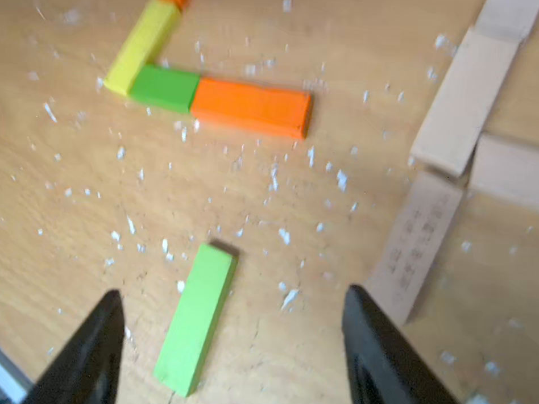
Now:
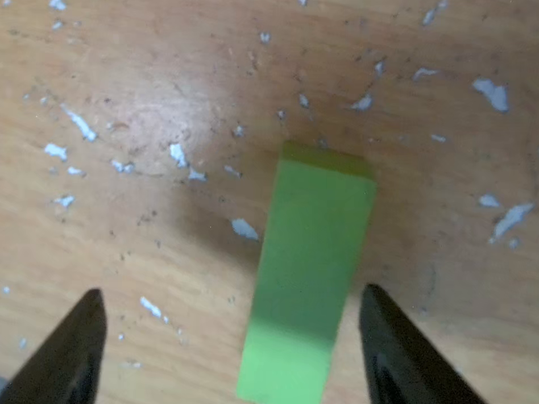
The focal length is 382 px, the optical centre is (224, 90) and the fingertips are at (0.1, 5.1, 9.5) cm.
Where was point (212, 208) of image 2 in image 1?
[171, 274]
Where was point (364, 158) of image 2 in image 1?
[236, 257]
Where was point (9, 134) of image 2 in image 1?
[98, 224]
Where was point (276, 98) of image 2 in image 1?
[208, 225]
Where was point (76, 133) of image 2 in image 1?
[127, 228]
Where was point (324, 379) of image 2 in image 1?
[194, 372]
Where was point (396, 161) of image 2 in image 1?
[248, 261]
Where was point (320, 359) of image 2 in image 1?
[194, 358]
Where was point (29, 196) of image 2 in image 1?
[94, 257]
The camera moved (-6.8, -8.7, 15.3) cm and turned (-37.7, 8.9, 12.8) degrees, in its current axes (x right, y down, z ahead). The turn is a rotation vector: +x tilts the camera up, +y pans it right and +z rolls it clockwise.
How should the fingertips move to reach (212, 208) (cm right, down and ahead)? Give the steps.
Match in image 1: (171, 274)
Lens distortion: small
With the camera's turn undone = (171, 274) rotated by (37.7, -8.9, -12.8) degrees = (127, 25)
Shift in y = 25 - 208 = -183 px
Pixels from centre = 25 - 90 = -65 px
Depth = (focal length * move down - pixels from centre * move ahead) / shift = (382 * (-8.7) - (-65) * 15.3) / (-183) = (-3323.4 - (-994.5)) / (-183) = -2328.9 / (-183) = 12.7 cm
Right of the camera ≈ -0.4 cm
Down from the camera ≈ 3.7 cm
From the fingertips = (right, down, depth) - fingertips = (-0.4, 3.7, 12.7) - (0.1, 5.1, 9.5) = (-0.5, -1.4, 3.2) cm
If I closed now, would that point be between the fingertips? no
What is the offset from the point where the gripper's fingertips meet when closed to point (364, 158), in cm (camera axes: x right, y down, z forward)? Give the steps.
Match in image 1: (236, 257)
Lens distortion: small
With the camera's turn undone = (236, 257) rotated by (37.7, -8.9, -12.8) degrees = (183, -4)
Shift in x = 183 - 364 = -181 px
Pixels from centre = 183 - 224 = -41 px
Depth = (focal length * move right - pixels from centre * move ahead) / shift = (382 * (-6.8) - (-41) * 15.3) / (-181) = (-2597.6 - (-627.3)) / (-181) = -1970.3 / (-181) = 10.9 cm
Right of the camera = (x - centre x) * depth / focal length = (364 - 224) * 10.9 / 382 = 4.0 cm
Down from the camera = (y - centre y) * depth / focal length = (158 - 90) * 10.9 / 382 = 1.9 cm
From the fingertips = (right, down, depth) - fingertips = (4.0, 1.9, 10.9) - (0.1, 5.1, 9.5) = (3.9, -3.2, 1.4) cm
If I closed now, would that point be between the fingertips? no
